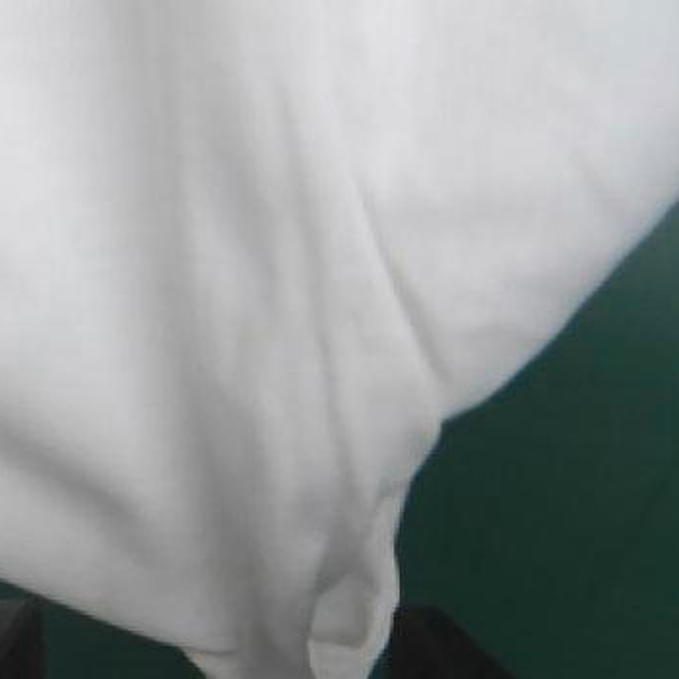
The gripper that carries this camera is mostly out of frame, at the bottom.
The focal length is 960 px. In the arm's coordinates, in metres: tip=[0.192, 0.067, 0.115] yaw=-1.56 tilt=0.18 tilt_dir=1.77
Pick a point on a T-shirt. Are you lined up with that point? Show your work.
T-shirt: pixel (103, 305)
Going straight down, the gripper lands at: (246, 556)
Error right in the picture ≈ -0.024 m
Error up in the picture ≈ 0.037 m
Picture right, in the arm's axes = (cos(yaw), sin(yaw)) = (cos(-1.56), sin(-1.56)) = (0.011, -1.000)
Picture up, in the arm's axes = (-sin(yaw), cos(yaw)) = (1.000, 0.011)
Move = error right × picture right + error up × picture up = -0.024 × (0.011, -1.000) + 0.037 × (1.000, 0.011) = (0.037, 0.024) m
New position = tip + move = (0.192, 0.067) + (0.037, 0.024) = (0.229, 0.091) m
Length of the move = √(0.037² + 0.024²) = 0.044 m
Lined up (within 0.02 m)? 0.044 ≥ 0.02, so no
